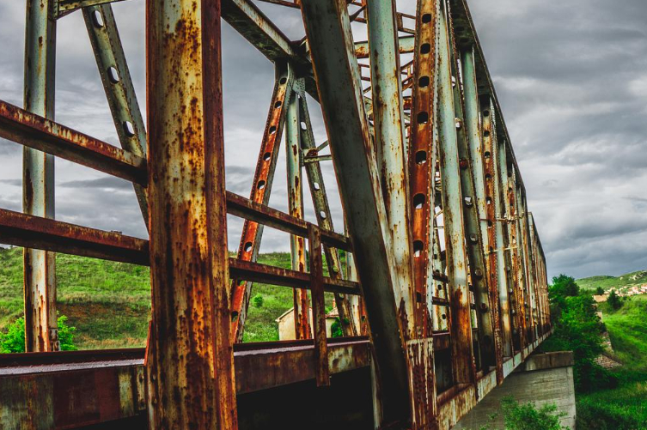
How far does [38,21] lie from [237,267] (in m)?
4.14

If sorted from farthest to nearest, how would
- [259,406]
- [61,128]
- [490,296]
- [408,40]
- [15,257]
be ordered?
[15,257]
[408,40]
[490,296]
[259,406]
[61,128]

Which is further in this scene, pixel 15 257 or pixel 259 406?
pixel 15 257

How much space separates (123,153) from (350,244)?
1.67 meters

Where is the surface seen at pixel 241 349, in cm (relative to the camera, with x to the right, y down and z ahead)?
(-48, 82, 445)

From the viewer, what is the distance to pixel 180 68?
221 centimetres

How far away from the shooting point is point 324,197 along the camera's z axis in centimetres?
1409

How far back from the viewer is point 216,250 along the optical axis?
224 centimetres

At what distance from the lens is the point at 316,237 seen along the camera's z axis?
3.64 meters

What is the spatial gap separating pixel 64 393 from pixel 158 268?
0.41 metres

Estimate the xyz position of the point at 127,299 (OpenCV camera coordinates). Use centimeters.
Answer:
(-1347, 592, 5218)

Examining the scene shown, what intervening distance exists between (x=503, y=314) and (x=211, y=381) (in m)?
8.56

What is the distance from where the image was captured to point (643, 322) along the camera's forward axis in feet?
191

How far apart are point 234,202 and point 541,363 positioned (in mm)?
21942

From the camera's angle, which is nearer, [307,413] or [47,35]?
[307,413]

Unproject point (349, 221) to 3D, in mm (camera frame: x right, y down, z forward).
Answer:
(136, 34, 3592)

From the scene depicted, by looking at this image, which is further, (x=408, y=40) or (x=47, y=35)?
(x=408, y=40)

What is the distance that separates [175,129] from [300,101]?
1075cm

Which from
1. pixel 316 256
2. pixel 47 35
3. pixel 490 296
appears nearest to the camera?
pixel 316 256

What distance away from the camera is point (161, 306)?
2158 millimetres

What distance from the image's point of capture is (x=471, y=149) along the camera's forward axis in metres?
8.72

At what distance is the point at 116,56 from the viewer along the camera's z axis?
256 inches

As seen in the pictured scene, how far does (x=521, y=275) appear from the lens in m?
15.9
